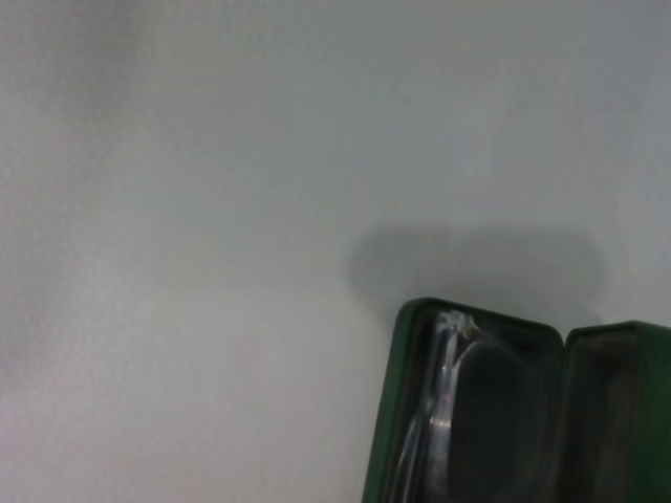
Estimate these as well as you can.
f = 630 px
### Could you tell me how far apart the spot at pixel x=283, y=27 and the spot at pixel x=330, y=485 really are?
a) 0.404m
b) 0.888m
c) 0.083m
d) 0.184m
d) 0.184m

### I'd like to know which is nearer the camera: the spot at pixel x=283, y=27 or the spot at pixel x=608, y=82.
a) the spot at pixel x=608, y=82
b) the spot at pixel x=283, y=27
b) the spot at pixel x=283, y=27

### What depth would a depth sensor at the camera report for the spot at pixel x=294, y=176?
a) 0.255m
b) 0.149m
a) 0.255m

### What is the depth value of the spot at pixel x=35, y=58?
a) 0.229m
b) 0.048m
c) 0.105m
a) 0.229m

